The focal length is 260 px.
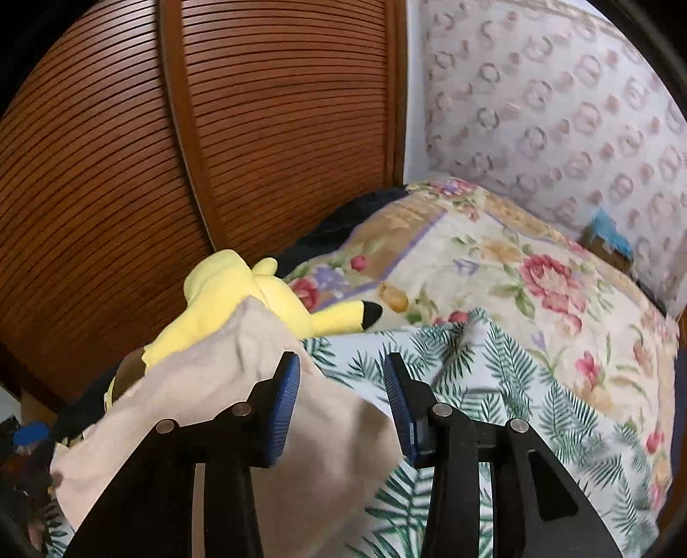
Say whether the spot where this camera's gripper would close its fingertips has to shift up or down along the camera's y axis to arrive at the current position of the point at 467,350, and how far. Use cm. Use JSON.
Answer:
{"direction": "down", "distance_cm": 4.3}

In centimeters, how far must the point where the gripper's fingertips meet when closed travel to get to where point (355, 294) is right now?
39.6

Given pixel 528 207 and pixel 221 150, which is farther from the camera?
pixel 528 207

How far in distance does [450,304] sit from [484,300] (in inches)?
3.62

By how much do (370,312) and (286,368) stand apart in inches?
14.77

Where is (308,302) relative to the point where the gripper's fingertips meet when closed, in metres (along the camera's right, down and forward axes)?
(-0.067, -0.017, 0.368)

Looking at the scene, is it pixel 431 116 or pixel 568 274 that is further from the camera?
pixel 431 116

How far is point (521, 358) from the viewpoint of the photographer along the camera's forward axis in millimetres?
358

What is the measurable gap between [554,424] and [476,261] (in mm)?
457

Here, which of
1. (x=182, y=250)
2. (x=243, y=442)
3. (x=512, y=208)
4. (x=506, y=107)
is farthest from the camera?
(x=506, y=107)

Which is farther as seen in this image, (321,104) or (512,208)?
(512,208)

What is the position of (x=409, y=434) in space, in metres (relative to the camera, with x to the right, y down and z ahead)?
(0.020, 0.043, 0.070)

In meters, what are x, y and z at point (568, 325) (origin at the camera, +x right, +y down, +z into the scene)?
(0.546, 0.081, 0.475)

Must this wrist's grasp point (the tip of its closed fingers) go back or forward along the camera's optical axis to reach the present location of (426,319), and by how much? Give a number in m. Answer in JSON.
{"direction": "forward", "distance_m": 0.371}

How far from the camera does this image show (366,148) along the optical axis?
0.786 metres

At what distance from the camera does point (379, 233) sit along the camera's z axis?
0.634 m

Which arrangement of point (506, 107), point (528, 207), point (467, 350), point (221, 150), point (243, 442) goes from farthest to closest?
point (528, 207) → point (506, 107) → point (221, 150) → point (467, 350) → point (243, 442)

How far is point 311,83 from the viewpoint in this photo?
521 mm

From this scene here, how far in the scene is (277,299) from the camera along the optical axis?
36.6 centimetres

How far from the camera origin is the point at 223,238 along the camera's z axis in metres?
0.591

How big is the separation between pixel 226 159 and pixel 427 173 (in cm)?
160.7

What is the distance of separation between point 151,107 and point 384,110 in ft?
2.357

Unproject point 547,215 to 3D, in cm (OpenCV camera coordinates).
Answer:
(124.5, -47.4, 123.3)

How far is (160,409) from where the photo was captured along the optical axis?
0.406 feet

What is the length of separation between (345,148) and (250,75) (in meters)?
0.385

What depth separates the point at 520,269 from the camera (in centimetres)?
62.3

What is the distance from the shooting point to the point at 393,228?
646 mm
